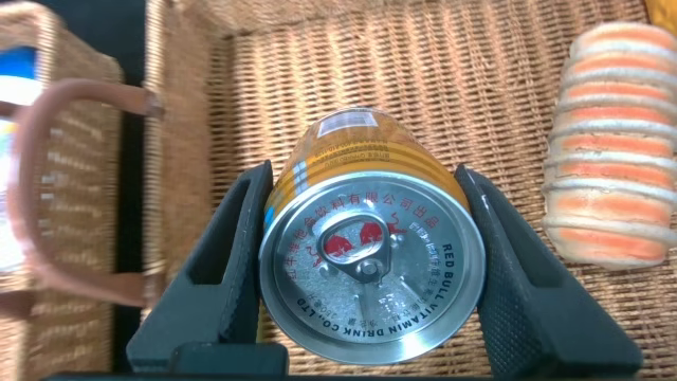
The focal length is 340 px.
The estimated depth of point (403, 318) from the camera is 4.1 in.
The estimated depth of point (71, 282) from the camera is 5.8 in.
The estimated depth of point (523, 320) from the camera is 3.2 in.
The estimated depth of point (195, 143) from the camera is 9.1 in.
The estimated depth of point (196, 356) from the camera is 2.6 in.
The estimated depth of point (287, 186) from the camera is 4.1 in.
